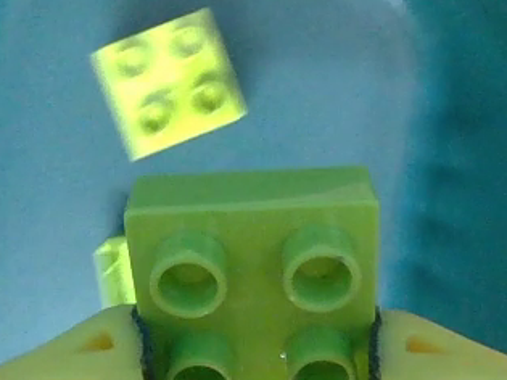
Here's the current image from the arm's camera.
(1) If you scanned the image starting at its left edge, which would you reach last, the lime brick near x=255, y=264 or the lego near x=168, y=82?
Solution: the lime brick
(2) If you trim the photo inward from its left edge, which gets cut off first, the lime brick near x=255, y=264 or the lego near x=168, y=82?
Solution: the lego
